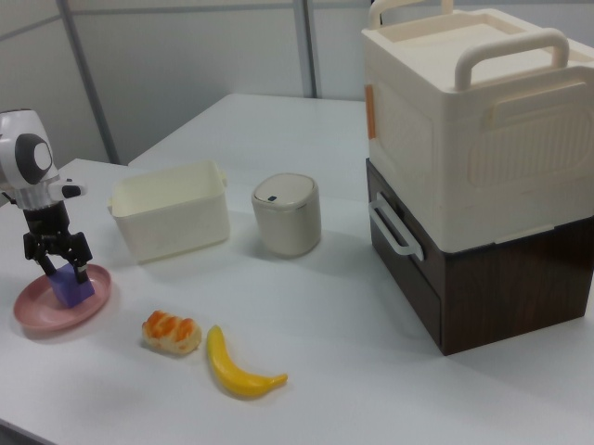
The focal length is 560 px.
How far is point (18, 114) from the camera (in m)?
1.003
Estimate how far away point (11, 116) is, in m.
0.997
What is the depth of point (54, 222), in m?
1.082
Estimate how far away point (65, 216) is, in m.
1.106
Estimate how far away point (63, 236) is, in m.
1.097
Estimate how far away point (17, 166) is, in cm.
93.6
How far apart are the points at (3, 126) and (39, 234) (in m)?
0.215
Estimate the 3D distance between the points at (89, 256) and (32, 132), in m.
0.259
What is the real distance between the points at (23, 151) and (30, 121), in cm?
9.7
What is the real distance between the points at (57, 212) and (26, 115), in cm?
19.0
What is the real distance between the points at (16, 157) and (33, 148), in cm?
3.6
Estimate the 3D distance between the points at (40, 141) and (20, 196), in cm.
12.4
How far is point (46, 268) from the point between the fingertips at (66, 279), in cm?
4.9
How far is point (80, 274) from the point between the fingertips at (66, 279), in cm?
5.5
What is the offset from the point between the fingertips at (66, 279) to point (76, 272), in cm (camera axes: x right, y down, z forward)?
3.6, -1.9, -3.9
